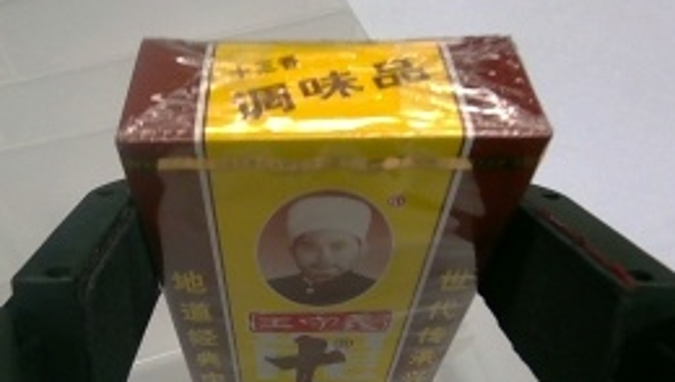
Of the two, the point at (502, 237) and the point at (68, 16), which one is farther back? The point at (68, 16).
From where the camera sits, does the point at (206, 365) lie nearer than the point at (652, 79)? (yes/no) Yes.
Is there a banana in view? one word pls No
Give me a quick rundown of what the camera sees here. A yellow and dark red box with Chinese lettering and a portrait of a person in a white hat sits between two dark gripper fingers. It is wrapped in shiny clear film. The background is a plain pale surface, with what looks like a translucent sheet or panel on the left.
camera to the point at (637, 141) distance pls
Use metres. Roughly 0.252 m.
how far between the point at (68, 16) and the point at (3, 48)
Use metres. Roughly 0.028 m.
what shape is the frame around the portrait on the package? Oval, nearly round
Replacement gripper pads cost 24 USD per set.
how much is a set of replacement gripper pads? A set of replacement gripper pads costs 24 USD.
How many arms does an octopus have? An octopus has eight arms.
